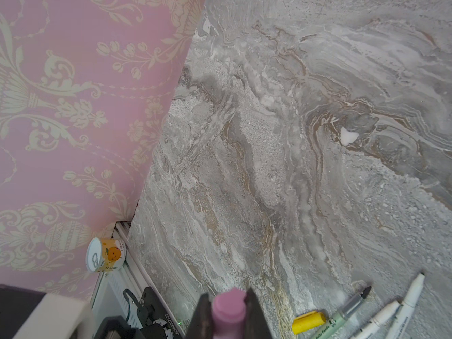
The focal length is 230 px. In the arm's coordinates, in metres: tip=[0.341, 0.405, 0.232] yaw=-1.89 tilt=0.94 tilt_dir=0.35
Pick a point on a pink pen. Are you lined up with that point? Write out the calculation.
Pink pen: at (229, 305)
Where the gripper would land if it went straight down: (349, 257)
Error right in the picture ≈ 0.009 m (measured parallel to the ground, though from here the point appears left of the landing spot)
Error up in the picture ≈ 0.003 m
Picture right, in the arm's axes = (cos(yaw), sin(yaw)) = (cos(-1.89), sin(-1.89)) = (-0.314, -0.949)
Picture up, in the arm's axes = (-sin(yaw), cos(yaw)) = (0.949, -0.314)
Move = error right × picture right + error up × picture up = 0.009 × (-0.314, -0.949) + 0.003 × (0.949, -0.314) = (0.000, -0.009) m
New position = tip + move = (0.341, 0.405) + (0.000, -0.009) = (0.341, 0.396) m
Length of the move = √(0.000² + (-0.009)²) = 0.009 m
Lined up (within 0.02 m)? 0.009 < 0.02, so yes
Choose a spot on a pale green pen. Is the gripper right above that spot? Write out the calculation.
Pale green pen: at (336, 322)
Where the gripper would land if it went straight down: (349, 257)
Error right in the picture ≈ -0.019 m
Error up in the picture ≈ -0.064 m
Picture right, in the arm's axes = (cos(yaw), sin(yaw)) = (cos(-1.89), sin(-1.89)) = (-0.314, -0.949)
Picture up, in the arm's axes = (-sin(yaw), cos(yaw)) = (0.949, -0.314)
Move = error right × picture right + error up × picture up = -0.019 × (-0.314, -0.949) + (-0.064) × (0.949, -0.314) = (-0.055, 0.038) m
New position = tip + move = (0.341, 0.405) + (-0.055, 0.038) = (0.286, 0.443) m
Length of the move = √((-0.055)² + 0.038²) = 0.067 m
Lined up (within 0.02 m)? 0.067 ≥ 0.02, so no
